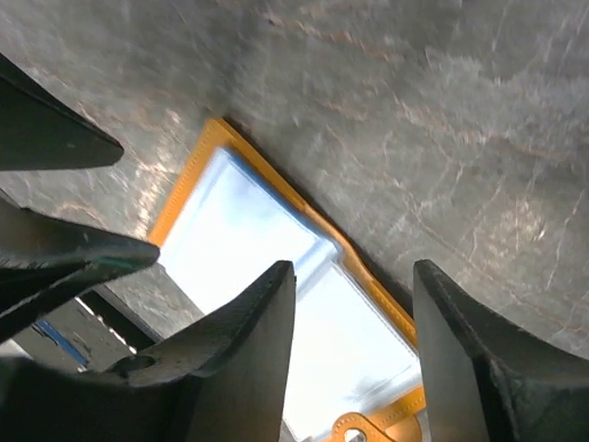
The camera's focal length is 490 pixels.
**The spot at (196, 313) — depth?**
Around 30.1 cm.

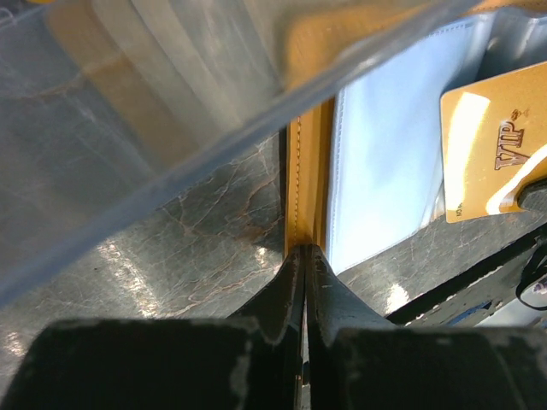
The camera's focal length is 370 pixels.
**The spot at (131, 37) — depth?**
Around 8.0 cm.

